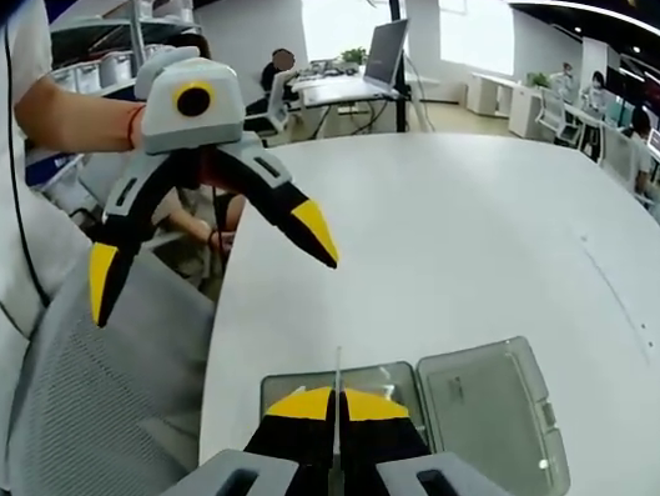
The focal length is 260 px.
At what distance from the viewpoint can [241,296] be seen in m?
0.303

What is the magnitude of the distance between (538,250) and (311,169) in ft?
1.467

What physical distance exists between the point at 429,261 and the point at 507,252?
12.0 centimetres

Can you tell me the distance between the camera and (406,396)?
0.171m

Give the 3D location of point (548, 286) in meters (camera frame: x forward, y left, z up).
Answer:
(0.253, -0.282, -0.042)

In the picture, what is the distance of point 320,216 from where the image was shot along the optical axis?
0.182 metres

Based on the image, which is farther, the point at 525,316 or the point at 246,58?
the point at 246,58

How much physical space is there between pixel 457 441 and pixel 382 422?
12.9cm

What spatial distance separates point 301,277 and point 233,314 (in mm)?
91

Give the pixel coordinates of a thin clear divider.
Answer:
(338,364)

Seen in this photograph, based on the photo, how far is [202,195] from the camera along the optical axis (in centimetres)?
83.8

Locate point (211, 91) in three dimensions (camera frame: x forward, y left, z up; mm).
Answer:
(137, 76, 102)

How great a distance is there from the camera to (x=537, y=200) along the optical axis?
0.394m

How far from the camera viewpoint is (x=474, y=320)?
0.240 metres

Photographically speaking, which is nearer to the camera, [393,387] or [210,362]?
[393,387]

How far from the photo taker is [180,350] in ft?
0.769

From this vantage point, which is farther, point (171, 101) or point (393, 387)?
point (393, 387)

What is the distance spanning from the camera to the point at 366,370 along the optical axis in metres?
0.177
